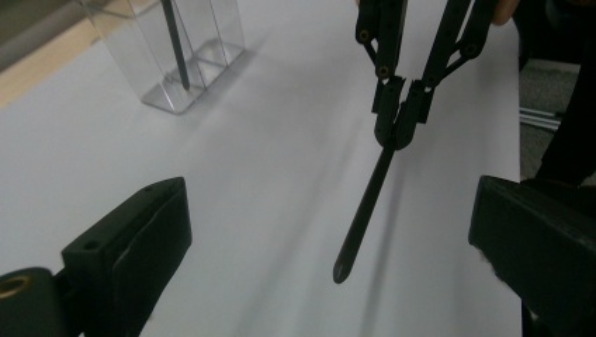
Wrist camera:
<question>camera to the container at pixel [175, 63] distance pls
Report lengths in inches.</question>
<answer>10.7 inches</answer>
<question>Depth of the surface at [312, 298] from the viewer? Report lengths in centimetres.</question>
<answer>19.7 centimetres</answer>
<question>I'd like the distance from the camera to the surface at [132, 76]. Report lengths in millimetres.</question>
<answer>284 millimetres</answer>
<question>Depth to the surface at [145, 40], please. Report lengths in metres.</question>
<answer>0.239 metres</answer>
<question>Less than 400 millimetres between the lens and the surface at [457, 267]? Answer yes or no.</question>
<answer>yes</answer>
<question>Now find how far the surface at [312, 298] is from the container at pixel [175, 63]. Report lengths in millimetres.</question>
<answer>227 millimetres</answer>
